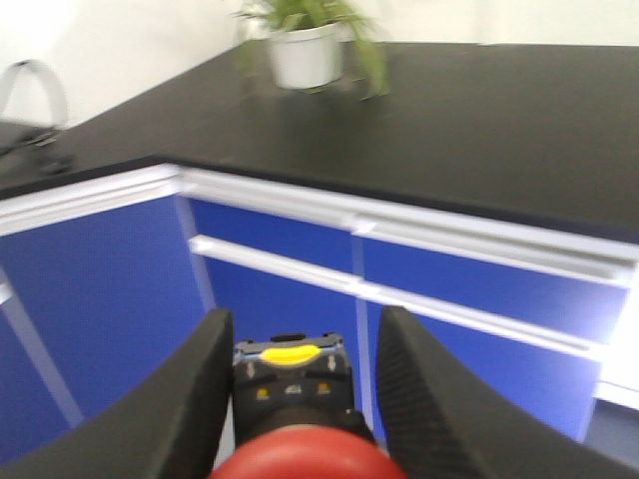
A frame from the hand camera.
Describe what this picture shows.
A gripper with a black, yellow-marked object between its fingers and something red below it is in front of blue cabinets with a dark countertop, on which a potted plant stands.
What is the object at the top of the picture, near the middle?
It is a green plant in a white pot.
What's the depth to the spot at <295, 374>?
About 0.11 m.
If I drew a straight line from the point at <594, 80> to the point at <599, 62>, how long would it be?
About 0.12 m.
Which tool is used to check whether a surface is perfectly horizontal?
A spirit level
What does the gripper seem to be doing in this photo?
It seems to be holding or reaching for a black object with a yellow mark on it.
